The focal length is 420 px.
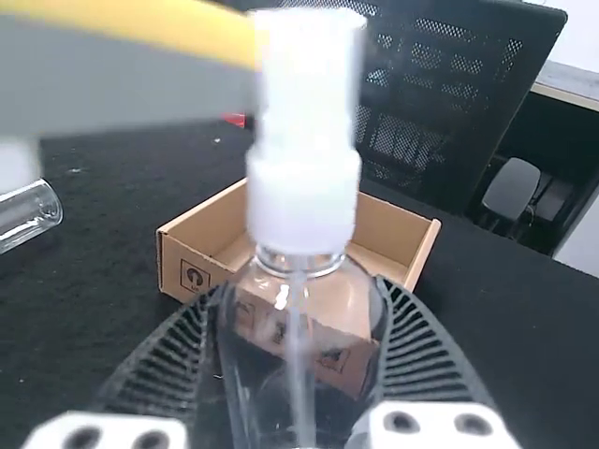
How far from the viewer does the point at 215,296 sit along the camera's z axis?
0.111 m

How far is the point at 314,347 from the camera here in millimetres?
98

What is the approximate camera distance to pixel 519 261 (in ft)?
1.235

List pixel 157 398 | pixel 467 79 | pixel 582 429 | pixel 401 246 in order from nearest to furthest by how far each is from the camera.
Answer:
1. pixel 157 398
2. pixel 582 429
3. pixel 401 246
4. pixel 467 79

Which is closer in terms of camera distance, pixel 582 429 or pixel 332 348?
pixel 332 348

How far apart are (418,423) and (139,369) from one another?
2.20 inches

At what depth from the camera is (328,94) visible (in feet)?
0.249

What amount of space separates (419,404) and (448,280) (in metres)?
0.282

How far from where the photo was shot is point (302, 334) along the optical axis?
0.097 m

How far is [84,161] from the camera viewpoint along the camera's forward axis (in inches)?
15.37

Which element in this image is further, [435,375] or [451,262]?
[451,262]

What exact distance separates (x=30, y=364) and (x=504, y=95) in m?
0.545

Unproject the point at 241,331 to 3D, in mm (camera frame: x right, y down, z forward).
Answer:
(-13, 26, 101)

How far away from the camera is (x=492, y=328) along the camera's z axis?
0.305 meters

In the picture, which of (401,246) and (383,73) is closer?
(401,246)

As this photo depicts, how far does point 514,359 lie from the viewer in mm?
286

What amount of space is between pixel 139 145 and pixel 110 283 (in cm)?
19.2

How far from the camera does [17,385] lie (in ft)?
0.715

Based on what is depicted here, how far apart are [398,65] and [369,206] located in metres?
0.290

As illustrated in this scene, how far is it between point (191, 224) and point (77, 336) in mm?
94

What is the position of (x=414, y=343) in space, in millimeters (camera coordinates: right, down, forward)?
(27, 28, 96)

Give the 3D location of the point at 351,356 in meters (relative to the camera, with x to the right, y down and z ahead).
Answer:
(0.014, 0.032, 0.100)

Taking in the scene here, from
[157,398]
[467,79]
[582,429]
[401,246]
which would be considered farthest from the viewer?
[467,79]
